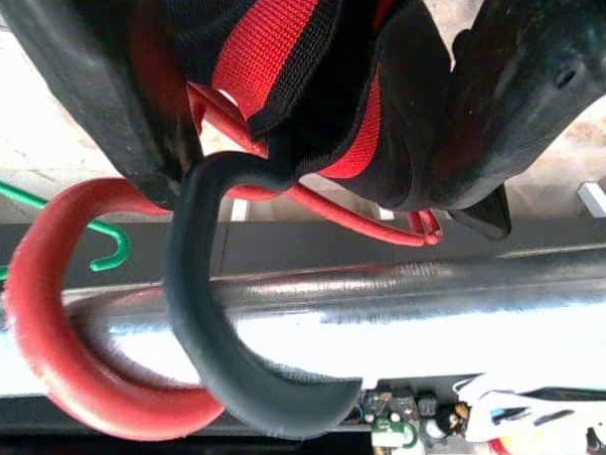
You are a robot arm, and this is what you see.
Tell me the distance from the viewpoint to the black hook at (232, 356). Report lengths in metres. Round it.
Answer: 0.06
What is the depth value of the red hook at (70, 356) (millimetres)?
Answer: 64
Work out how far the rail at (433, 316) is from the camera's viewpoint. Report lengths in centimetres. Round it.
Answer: 8
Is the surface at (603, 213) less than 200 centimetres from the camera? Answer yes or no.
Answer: Yes
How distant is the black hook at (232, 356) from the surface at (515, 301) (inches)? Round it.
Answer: 2
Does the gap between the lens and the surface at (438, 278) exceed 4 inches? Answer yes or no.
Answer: No
